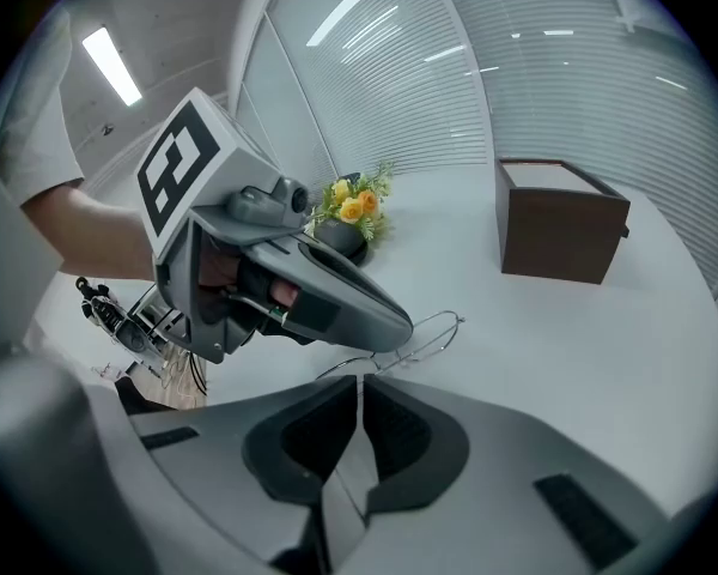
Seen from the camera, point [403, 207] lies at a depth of 436 millimeters.
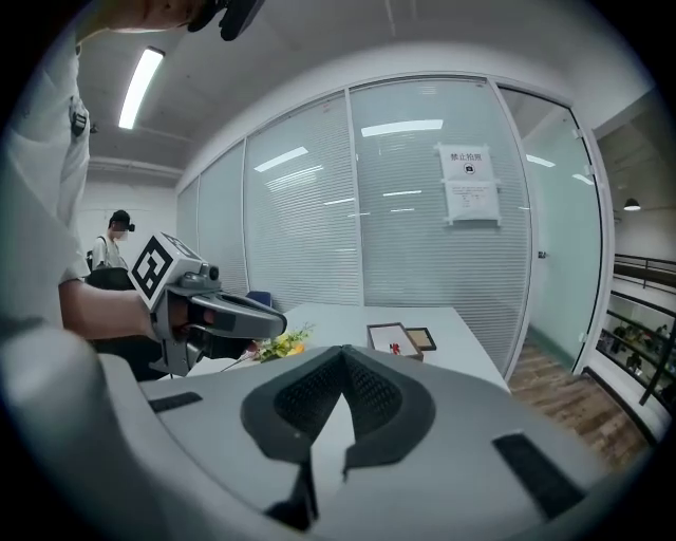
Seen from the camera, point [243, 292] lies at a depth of 1497 millimeters.
